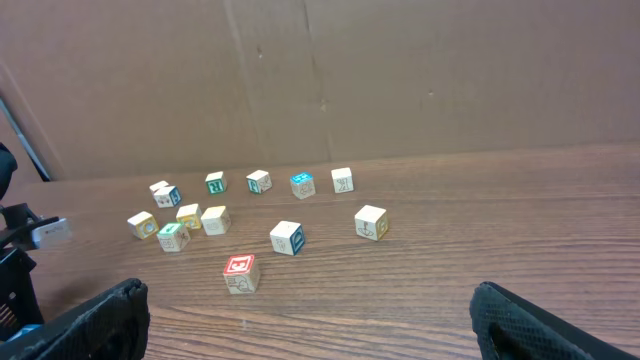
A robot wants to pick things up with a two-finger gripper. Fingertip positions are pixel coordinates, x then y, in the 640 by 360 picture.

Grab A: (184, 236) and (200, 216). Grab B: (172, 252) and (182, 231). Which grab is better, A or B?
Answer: B

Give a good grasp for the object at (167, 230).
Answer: [[154, 251], [196, 232]]

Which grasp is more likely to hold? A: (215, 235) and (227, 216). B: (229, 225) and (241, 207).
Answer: A

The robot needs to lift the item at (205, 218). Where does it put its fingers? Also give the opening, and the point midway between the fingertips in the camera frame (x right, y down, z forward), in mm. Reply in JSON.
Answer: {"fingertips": [[215, 235], [232, 216]], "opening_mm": 48, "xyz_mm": [-139, 70, 487]}

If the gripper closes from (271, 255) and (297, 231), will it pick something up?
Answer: Yes

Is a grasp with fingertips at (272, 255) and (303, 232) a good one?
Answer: Yes

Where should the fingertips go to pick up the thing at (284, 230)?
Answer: [[264, 250], [313, 237]]

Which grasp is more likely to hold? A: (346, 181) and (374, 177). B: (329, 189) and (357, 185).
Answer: B

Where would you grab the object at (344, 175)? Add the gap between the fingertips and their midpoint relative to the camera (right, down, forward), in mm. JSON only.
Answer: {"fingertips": [[326, 189], [360, 182]], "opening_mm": 56, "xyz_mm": [43, 12, 531]}

